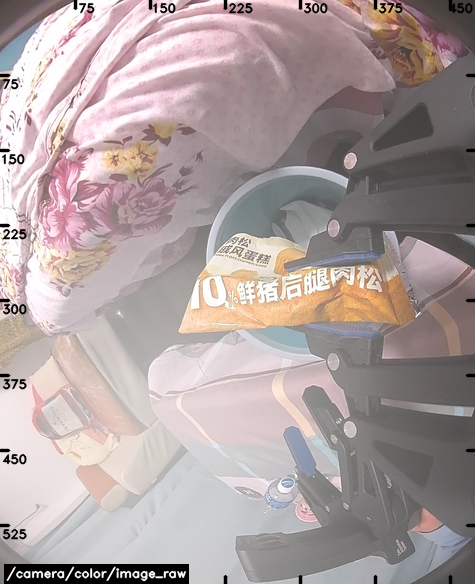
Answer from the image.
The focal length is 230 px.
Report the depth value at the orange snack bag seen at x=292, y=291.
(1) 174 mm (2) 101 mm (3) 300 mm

(2) 101 mm

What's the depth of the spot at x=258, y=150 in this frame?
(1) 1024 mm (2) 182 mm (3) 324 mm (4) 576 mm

(2) 182 mm

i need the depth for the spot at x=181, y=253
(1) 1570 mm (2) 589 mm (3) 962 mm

(2) 589 mm

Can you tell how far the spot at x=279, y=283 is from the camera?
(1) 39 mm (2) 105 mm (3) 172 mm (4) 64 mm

(2) 105 mm

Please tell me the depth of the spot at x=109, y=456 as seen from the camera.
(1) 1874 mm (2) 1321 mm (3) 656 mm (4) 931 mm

(4) 931 mm

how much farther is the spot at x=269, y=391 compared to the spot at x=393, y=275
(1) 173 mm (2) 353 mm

(1) 173 mm

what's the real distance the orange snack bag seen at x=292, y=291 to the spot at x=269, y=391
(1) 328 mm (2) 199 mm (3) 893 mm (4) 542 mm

(2) 199 mm

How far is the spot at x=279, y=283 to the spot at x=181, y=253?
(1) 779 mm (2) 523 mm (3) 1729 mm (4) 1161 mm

(2) 523 mm

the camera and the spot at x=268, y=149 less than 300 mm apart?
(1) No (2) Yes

(2) Yes

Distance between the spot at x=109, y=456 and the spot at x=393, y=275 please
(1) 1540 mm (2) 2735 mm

(1) 1540 mm

